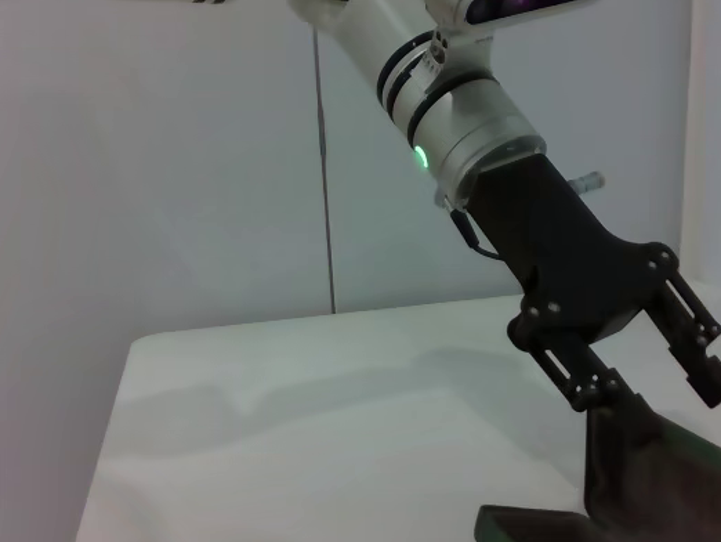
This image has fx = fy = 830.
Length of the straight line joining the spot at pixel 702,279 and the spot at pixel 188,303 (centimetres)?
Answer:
About 54.0 centimetres.
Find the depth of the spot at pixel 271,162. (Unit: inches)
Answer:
About 31.2 inches.
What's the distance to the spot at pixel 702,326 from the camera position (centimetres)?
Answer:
About 40.5 centimetres.
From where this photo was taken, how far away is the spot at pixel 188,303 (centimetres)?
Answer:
About 81.5 centimetres.
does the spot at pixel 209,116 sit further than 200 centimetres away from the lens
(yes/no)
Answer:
No.
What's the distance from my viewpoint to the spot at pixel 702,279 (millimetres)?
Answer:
About 895 millimetres.
